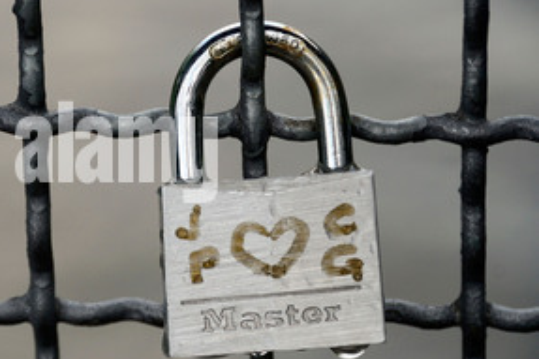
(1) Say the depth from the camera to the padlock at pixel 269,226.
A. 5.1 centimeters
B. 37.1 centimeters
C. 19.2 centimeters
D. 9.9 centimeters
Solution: B.
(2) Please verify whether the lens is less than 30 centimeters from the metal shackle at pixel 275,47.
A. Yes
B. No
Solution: B.
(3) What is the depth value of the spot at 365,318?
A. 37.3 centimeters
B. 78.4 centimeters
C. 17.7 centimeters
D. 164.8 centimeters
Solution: A.
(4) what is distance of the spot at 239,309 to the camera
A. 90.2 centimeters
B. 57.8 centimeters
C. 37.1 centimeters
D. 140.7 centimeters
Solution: C.
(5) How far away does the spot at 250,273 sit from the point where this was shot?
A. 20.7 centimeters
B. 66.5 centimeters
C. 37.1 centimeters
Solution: C.
